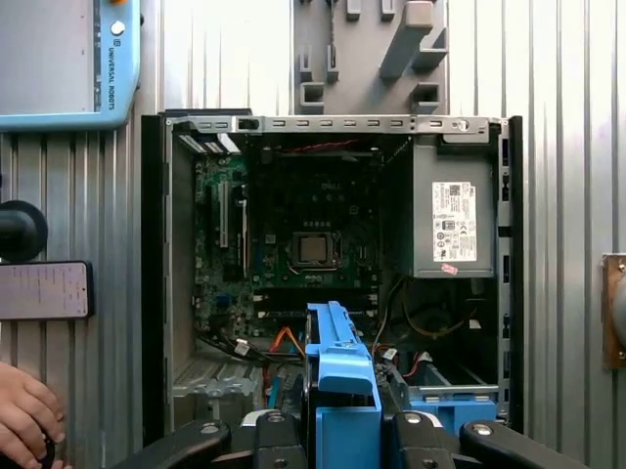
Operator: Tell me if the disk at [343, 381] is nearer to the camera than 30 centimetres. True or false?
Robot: true
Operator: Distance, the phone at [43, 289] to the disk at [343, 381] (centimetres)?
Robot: Straight line: 53.4 centimetres.
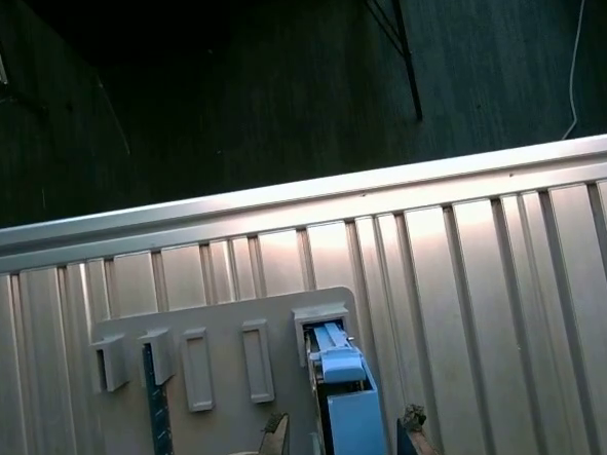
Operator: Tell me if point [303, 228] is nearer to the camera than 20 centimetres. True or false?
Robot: false
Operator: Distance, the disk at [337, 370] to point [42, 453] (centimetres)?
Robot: Straight line: 28.1 centimetres.
